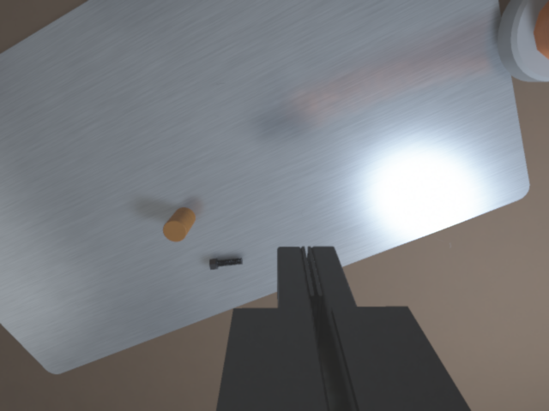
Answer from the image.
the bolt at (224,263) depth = 35 cm
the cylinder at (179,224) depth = 30 cm
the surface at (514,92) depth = 29 cm
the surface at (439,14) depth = 27 cm
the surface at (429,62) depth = 28 cm
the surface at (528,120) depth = 30 cm
